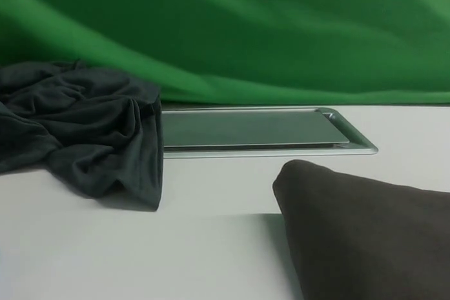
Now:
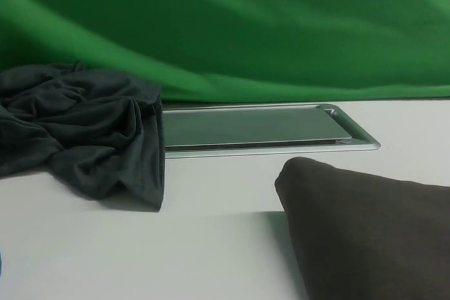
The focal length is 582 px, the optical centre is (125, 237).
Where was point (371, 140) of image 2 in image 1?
[369, 144]
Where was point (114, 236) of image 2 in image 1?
[111, 235]
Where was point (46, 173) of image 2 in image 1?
[44, 171]
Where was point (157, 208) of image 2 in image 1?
[154, 208]
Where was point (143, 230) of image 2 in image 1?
[140, 230]
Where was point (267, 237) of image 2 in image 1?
[264, 239]
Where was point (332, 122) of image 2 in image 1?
[331, 126]
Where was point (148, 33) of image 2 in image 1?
[149, 33]
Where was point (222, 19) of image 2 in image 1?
[223, 20]
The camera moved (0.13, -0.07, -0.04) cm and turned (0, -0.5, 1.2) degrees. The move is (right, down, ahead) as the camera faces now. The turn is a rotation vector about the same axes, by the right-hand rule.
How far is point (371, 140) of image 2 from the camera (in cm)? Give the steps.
Match in image 1: (369, 144)
Lens distortion: small
Without the rotation = (369, 144) rotated by (0, 0.5, -1.2) degrees = (373, 138)
Parallax in x = 373 − 371 = 2 px, too small to triangulate
Estimated depth ≈ 58.0 cm
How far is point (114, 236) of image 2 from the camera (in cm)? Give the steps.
Match in image 1: (111, 235)
Lens distortion: small
Without the rotation = (111, 235) rotated by (0, 0.5, -1.2) degrees = (116, 235)
Parallax in x = 116 − 114 = 2 px, too small to triangulate
Estimated depth ≈ 43.4 cm
